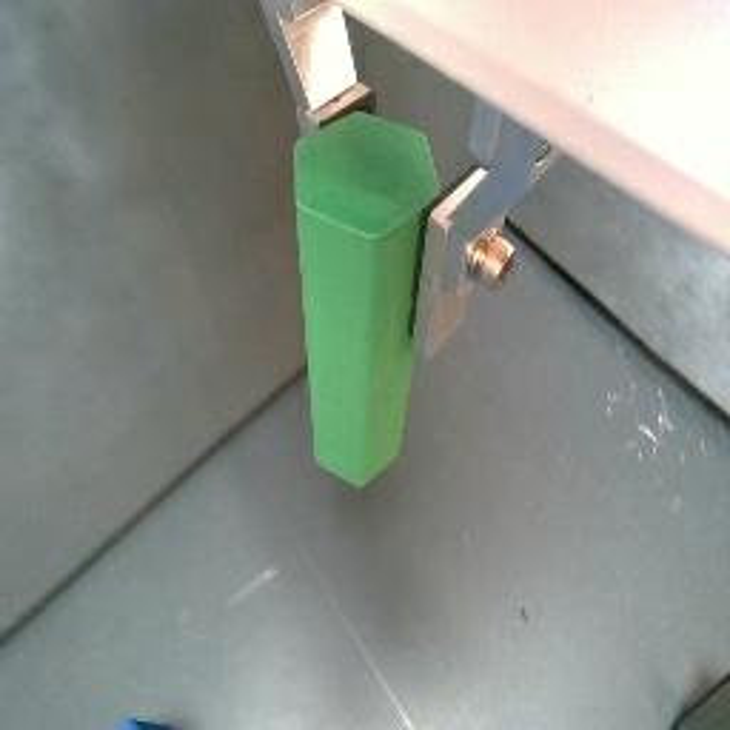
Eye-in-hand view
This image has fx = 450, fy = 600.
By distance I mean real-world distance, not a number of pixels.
### Kindly provide the distance between the spot at [95, 397] and the spot at [577, 643].
28.1cm

### Roughly how far is the spot at [295, 332] from the spot at [720, 357] in the actual scene?
28.0cm

### Looking at this photo, what's the depth of the spot at [95, 397]?
24.4cm

